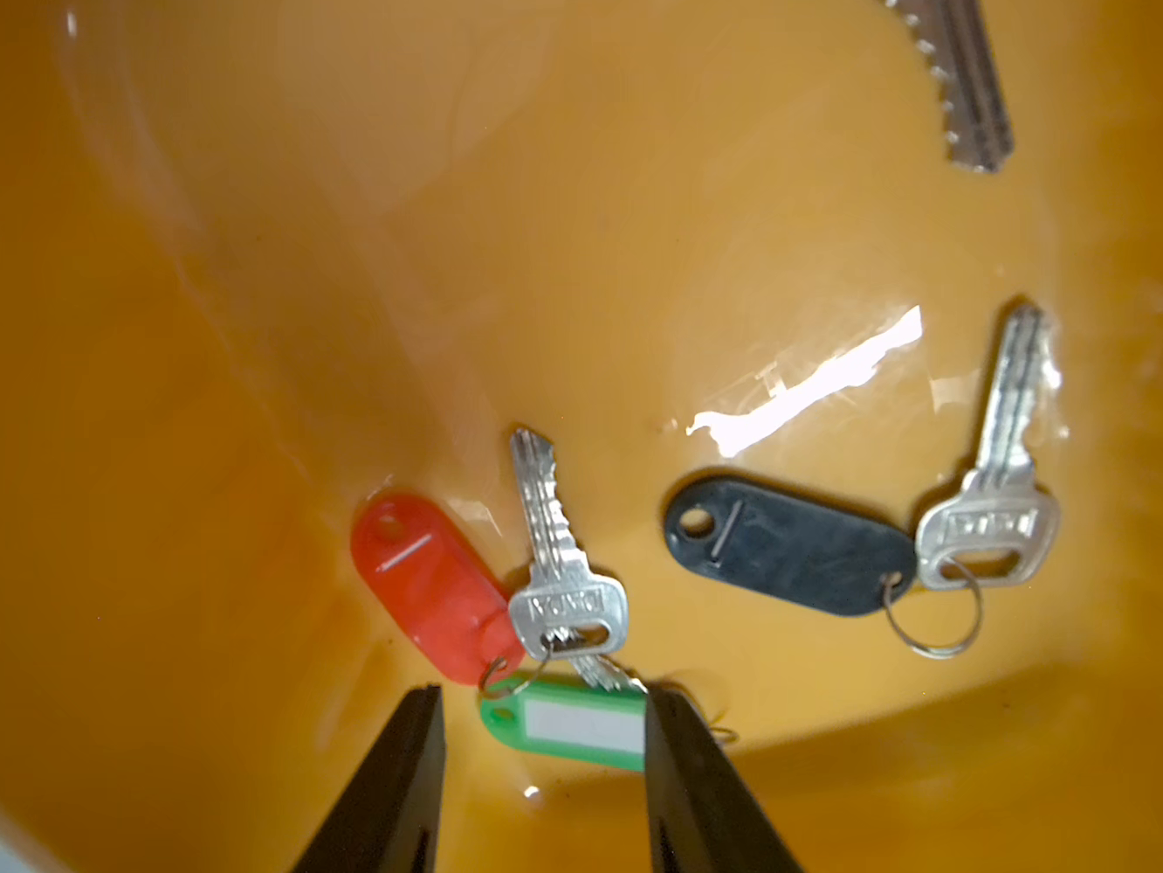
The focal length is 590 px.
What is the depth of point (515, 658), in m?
0.13
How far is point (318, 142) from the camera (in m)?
0.09
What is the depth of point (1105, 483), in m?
0.10
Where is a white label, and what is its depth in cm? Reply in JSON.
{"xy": [556, 721], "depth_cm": 14.0}
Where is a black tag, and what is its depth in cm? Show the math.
Position in the image: (748, 536)
Edges: (667, 510), (911, 585)
Span in the image = √((911 - 667)² + (585 - 510)²) = 255 px
Physical span ≈ 5.0 cm
Depth = focal length · physical span / span in the image = 590 · 5.0 / 255 = 11.6 cm
